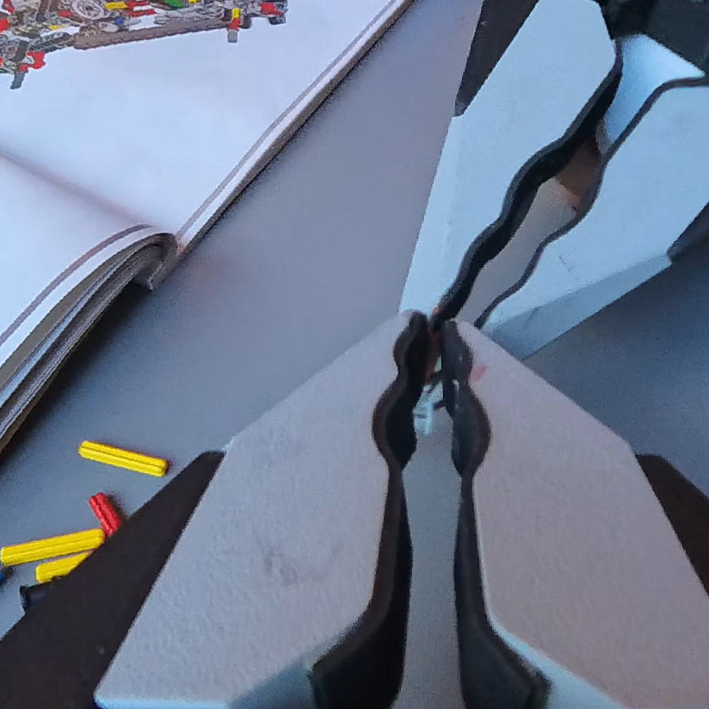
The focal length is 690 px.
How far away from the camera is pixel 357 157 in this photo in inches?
11.18

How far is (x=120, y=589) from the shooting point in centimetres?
7.8

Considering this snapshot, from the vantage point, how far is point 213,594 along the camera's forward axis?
0.250ft

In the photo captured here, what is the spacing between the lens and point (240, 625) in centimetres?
7.2

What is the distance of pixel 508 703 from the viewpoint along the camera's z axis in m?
0.068

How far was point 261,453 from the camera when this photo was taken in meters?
0.097
